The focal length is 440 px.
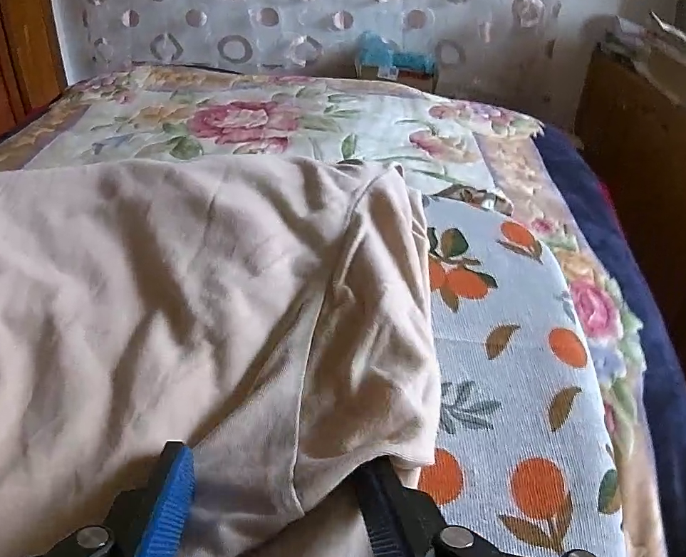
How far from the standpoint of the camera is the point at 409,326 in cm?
14.8

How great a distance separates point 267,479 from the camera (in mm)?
107

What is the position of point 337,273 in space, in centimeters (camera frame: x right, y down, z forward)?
(-0.2, -0.2, 17.0)

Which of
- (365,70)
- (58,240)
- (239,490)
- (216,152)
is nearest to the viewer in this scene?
(239,490)

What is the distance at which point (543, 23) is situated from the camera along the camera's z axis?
57.90 inches

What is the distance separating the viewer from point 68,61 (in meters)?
1.63

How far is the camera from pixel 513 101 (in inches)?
67.74

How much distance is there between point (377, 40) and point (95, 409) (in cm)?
182.0

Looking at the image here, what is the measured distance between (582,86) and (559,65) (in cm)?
15.0

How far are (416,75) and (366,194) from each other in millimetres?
1547

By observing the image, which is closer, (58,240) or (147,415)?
(147,415)

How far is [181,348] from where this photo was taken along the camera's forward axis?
0.468 feet

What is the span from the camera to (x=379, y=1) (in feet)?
5.02

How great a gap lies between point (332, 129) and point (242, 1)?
3.552 feet

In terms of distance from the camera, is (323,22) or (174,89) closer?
(174,89)

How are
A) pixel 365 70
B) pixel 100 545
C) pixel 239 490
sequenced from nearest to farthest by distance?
pixel 100 545 < pixel 239 490 < pixel 365 70

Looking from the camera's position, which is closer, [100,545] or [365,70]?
[100,545]

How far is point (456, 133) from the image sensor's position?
3.252 feet

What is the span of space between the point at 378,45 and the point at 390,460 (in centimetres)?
179.9

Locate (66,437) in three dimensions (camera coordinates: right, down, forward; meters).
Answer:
(-0.087, 0.049, 0.112)

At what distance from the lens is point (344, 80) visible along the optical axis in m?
1.19

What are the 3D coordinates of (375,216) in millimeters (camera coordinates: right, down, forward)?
(15, -28, 199)
